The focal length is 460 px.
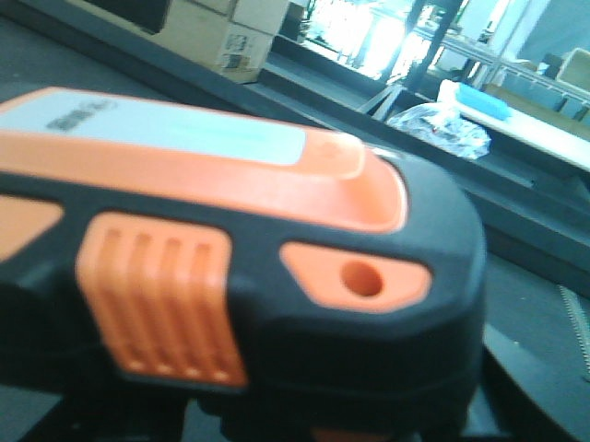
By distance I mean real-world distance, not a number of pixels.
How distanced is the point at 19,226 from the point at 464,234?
6.2 centimetres

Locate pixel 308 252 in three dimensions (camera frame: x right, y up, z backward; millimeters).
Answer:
(2, -6, -63)

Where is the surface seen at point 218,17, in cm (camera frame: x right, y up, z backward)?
(-12.6, 31.4, -76.8)

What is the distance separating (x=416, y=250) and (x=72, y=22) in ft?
3.015

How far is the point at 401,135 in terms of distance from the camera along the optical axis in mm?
975

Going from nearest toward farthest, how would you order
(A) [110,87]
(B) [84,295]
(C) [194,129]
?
(B) [84,295] → (C) [194,129] → (A) [110,87]

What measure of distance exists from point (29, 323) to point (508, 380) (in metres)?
0.075

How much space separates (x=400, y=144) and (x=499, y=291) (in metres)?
0.427

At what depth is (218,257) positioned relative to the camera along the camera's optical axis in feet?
0.198

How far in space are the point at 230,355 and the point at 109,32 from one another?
0.866 m

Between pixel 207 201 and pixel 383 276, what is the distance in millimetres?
27

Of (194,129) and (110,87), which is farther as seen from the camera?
(110,87)

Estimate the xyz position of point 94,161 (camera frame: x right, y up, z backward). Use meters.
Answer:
(-0.031, 0.007, -0.072)

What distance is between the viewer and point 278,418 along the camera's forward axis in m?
0.069

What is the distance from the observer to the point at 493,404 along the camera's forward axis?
3.20 inches

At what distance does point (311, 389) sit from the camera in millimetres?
63

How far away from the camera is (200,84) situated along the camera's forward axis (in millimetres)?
789

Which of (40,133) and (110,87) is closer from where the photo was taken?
(40,133)

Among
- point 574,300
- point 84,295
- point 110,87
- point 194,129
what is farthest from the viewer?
point 110,87

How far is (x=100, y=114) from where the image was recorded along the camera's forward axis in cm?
8.7

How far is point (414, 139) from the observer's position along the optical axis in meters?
0.969

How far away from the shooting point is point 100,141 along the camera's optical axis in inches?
3.01
